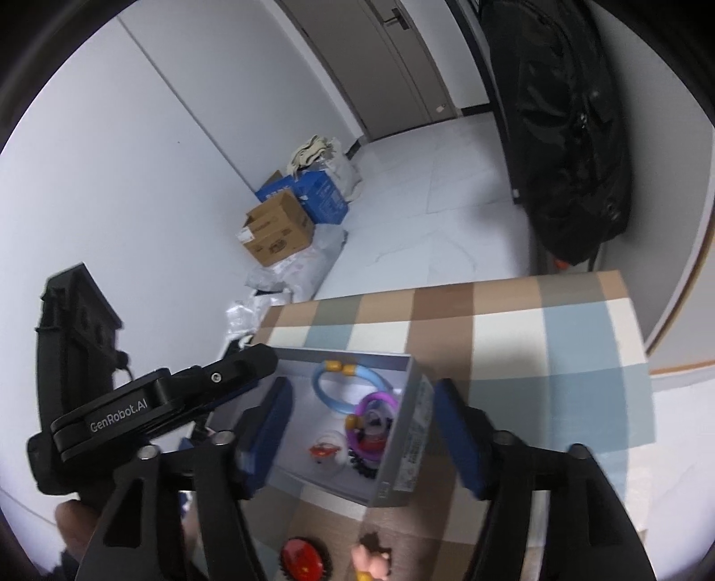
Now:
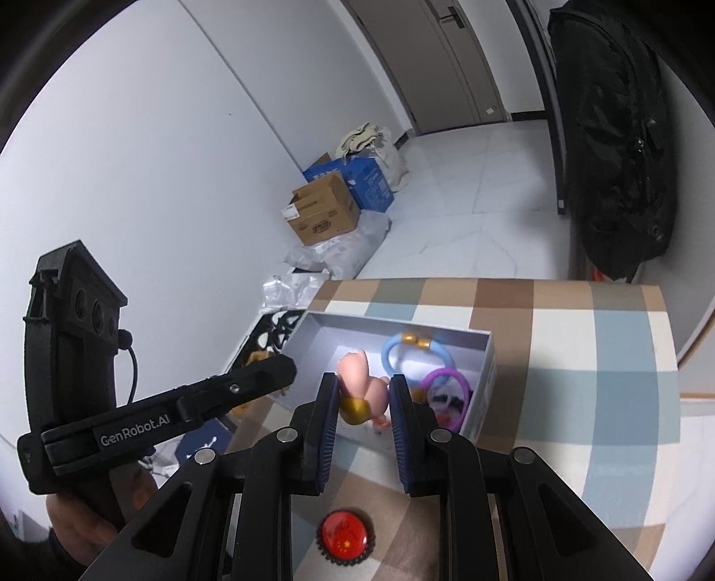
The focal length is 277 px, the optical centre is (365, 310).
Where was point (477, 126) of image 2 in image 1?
[427, 126]
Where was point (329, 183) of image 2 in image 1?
[280, 202]
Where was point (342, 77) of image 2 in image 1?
[289, 92]
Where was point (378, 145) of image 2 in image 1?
[328, 157]
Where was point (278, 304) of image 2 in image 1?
[244, 328]
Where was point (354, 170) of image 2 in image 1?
[305, 185]
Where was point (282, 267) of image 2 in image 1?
[243, 291]
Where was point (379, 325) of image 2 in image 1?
[306, 353]
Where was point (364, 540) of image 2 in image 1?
[320, 565]
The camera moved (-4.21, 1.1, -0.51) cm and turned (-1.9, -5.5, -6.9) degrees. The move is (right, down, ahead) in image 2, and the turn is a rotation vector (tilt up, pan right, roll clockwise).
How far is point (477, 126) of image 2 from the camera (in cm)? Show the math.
Same point in image 1: (427, 126)
Lens distortion: too large to triangulate
Depth by eye ~ 174.9 cm
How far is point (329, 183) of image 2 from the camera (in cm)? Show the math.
Same point in image 1: (280, 202)
Lens distortion: too large to triangulate
Depth by eye ~ 99.6 cm
